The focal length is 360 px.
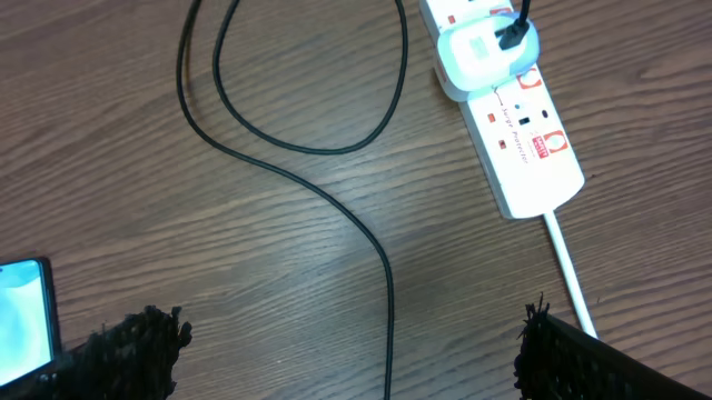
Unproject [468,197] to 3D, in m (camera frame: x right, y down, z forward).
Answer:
(0.097, -0.001, 0.302)

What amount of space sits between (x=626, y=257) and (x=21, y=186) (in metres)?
0.529

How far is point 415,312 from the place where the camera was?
0.298 metres

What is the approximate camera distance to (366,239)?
305 millimetres

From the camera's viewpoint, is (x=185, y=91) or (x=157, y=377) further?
(x=185, y=91)

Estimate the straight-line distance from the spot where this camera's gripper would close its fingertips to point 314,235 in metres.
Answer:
0.215

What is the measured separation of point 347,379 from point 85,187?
11.31 inches

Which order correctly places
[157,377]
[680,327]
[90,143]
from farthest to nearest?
1. [90,143]
2. [680,327]
3. [157,377]

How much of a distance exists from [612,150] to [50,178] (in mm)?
492

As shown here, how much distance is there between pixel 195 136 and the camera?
0.320 m

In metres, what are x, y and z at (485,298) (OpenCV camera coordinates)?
(0.109, 0.082, 0.295)

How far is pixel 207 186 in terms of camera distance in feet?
1.036

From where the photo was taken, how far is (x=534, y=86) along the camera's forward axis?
0.282 m

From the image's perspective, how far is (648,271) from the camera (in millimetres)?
288

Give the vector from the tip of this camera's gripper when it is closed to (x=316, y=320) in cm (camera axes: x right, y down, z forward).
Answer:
(-3.0, 6.8, 20.7)

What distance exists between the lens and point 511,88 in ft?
0.918

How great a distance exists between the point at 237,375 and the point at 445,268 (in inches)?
7.75

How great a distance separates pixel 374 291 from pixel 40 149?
1.080 feet

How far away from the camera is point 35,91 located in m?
0.332

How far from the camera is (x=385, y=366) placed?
29.6cm

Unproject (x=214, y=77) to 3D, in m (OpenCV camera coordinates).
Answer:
(-0.124, -0.108, 0.319)

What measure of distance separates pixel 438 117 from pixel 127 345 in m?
0.281

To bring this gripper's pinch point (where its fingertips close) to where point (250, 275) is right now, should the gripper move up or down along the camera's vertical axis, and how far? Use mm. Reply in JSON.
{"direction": "down", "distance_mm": 31}

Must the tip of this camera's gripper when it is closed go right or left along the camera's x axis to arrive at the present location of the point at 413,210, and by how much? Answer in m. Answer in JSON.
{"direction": "right", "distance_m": 0.051}

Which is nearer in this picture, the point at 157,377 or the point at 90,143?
the point at 157,377

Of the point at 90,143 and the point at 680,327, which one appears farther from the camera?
the point at 90,143

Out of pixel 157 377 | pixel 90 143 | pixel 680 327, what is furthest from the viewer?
pixel 90 143
